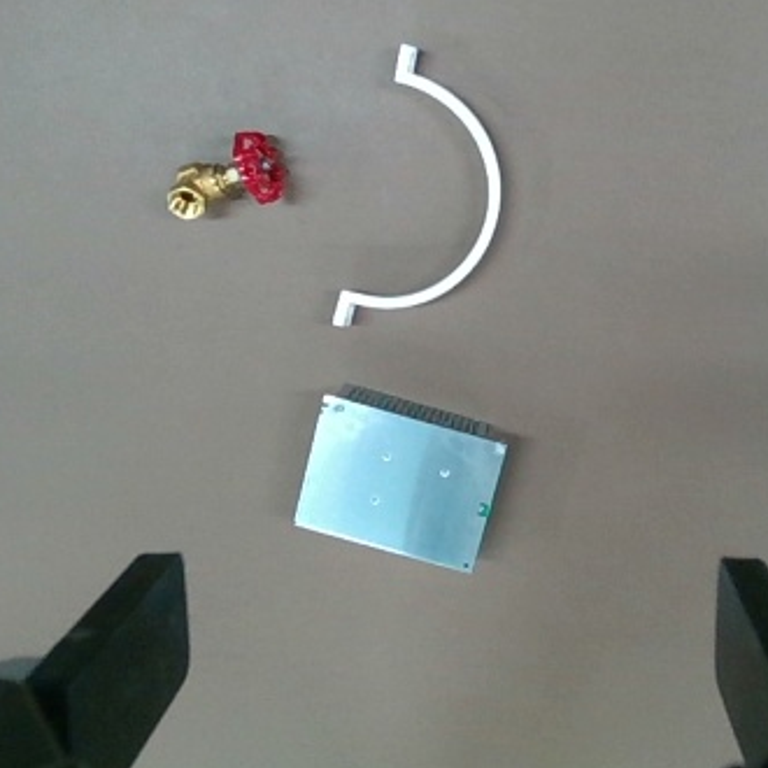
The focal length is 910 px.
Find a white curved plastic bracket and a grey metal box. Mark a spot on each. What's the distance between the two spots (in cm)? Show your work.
White curved plastic bracket: pixel (410, 75), depth ~ 60.8 cm
Grey metal box: pixel (403, 475), depth ~ 62.2 cm
Difference across the image ~ 27.3 cm
Depth difference = 62.2 - 60.8 = 1.4 cm
Distance = sqrt(difference across the image**2 + depth difference**2) = sqrt(27.3**2 + 1.4**2) = 27.3 cm
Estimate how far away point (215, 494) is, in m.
0.67
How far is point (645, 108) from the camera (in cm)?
61.9
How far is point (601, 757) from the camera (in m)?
0.68
